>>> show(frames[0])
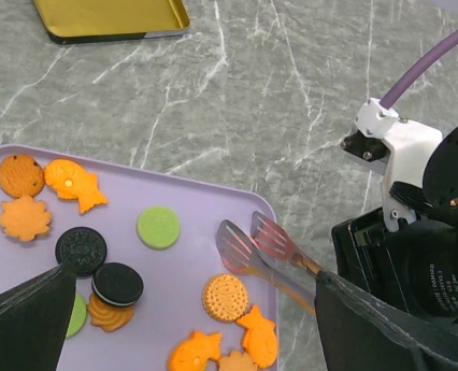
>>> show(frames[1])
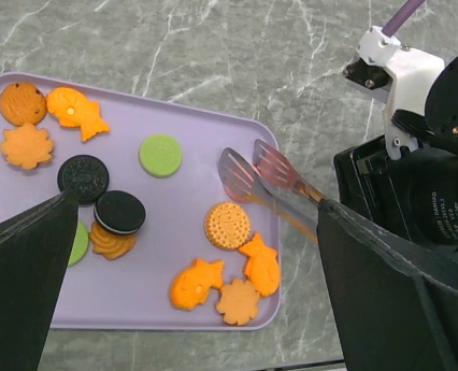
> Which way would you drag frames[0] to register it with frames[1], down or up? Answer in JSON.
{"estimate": "up"}
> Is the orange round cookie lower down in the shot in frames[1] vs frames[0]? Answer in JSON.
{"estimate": "no"}
